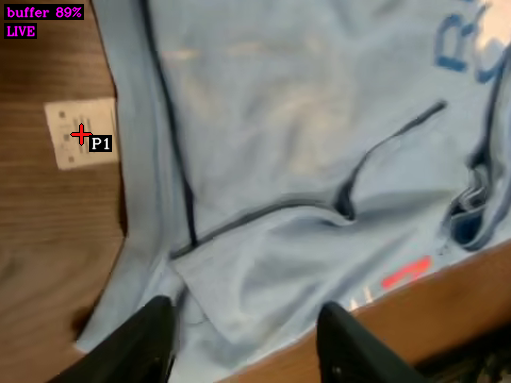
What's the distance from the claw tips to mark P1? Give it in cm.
About 9.2 cm
